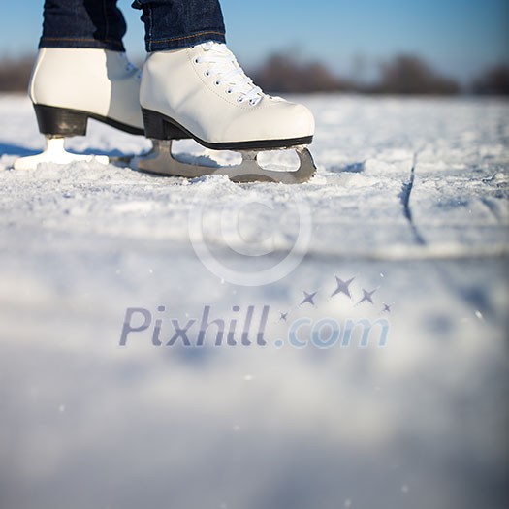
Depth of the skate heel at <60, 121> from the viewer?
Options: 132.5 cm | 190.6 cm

132.5 cm

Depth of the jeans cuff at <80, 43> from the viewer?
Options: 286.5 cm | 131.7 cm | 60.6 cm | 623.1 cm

131.7 cm

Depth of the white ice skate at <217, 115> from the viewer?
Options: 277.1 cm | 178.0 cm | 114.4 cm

114.4 cm

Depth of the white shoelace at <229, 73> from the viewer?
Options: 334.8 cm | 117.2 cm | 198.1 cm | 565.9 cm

117.2 cm

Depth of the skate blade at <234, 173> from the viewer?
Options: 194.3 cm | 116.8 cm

116.8 cm

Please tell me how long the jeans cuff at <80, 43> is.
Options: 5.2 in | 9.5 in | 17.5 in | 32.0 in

5.2 in

